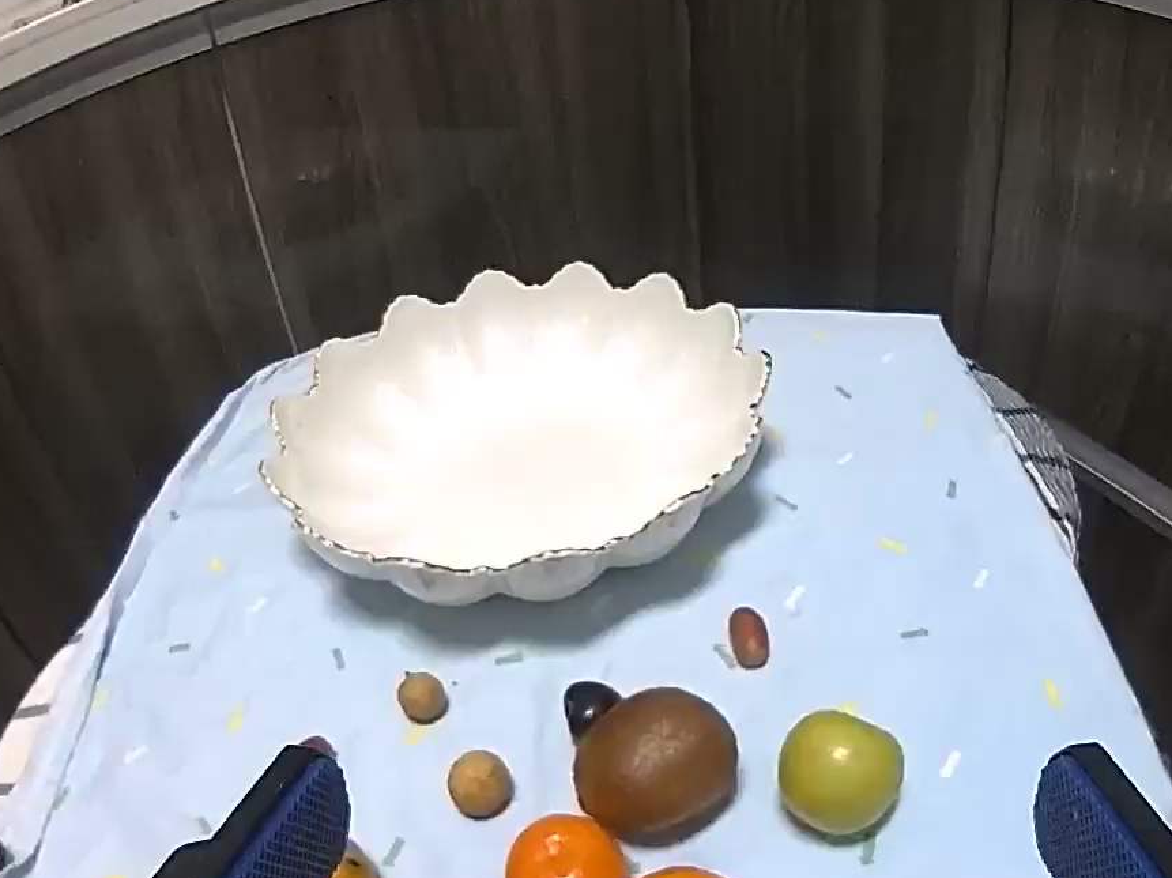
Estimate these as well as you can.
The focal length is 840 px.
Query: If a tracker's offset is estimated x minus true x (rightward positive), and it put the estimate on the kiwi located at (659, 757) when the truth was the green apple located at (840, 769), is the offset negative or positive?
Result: Negative
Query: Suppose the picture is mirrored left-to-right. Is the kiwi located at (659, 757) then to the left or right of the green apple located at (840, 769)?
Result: Right
